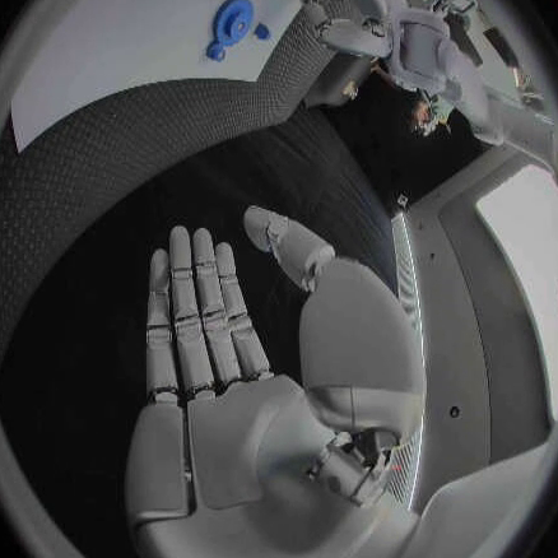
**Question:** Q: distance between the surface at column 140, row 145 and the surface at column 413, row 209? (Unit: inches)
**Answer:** 126.8in

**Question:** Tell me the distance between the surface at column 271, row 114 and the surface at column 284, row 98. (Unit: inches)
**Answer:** 2.4in

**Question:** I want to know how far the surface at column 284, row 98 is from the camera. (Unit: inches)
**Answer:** 17.7in

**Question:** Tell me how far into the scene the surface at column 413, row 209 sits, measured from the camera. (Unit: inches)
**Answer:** 86.8in

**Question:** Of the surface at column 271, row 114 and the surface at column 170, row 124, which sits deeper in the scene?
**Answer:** the surface at column 271, row 114

